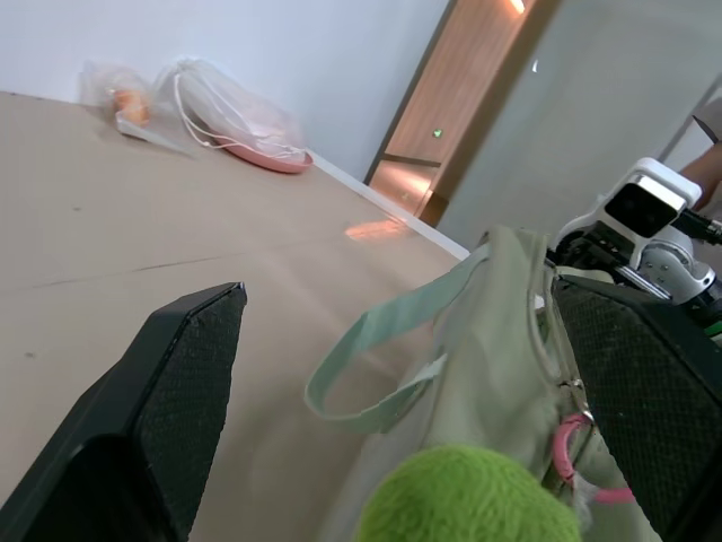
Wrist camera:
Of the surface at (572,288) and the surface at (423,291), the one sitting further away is the surface at (423,291).
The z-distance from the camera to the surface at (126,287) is 32.2 cm.
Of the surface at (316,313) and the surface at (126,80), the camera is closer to the surface at (316,313).
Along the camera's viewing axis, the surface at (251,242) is 47.3 cm out.
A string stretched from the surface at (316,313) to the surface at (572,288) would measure 32.3 cm.
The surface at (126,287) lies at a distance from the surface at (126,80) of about 44.3 cm.
